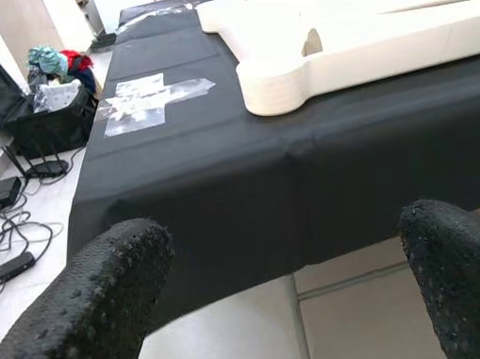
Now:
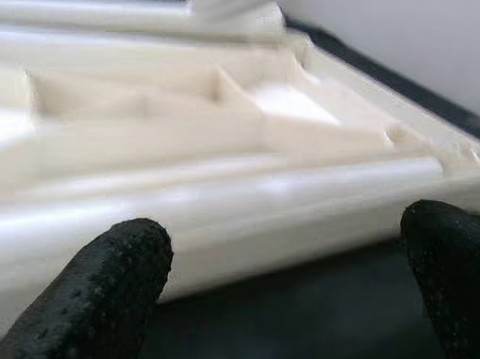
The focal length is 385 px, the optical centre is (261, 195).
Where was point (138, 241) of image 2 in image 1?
on the gripper
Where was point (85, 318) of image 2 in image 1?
on the gripper
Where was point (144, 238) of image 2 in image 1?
on the gripper
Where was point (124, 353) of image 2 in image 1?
on the gripper
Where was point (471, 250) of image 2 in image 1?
on the gripper
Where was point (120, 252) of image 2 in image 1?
on the gripper
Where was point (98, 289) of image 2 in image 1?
on the gripper
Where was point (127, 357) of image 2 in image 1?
on the gripper
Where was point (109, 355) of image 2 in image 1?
on the gripper
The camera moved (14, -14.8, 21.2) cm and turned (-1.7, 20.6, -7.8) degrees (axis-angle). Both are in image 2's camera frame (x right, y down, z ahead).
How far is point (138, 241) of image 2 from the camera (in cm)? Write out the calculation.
Same point in image 1: it moves with the camera, so can't triangulate
Depth ≈ 8.3 cm
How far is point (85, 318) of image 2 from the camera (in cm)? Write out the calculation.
Same point in image 1: it moves with the camera, so can't triangulate
Depth ≈ 6.0 cm
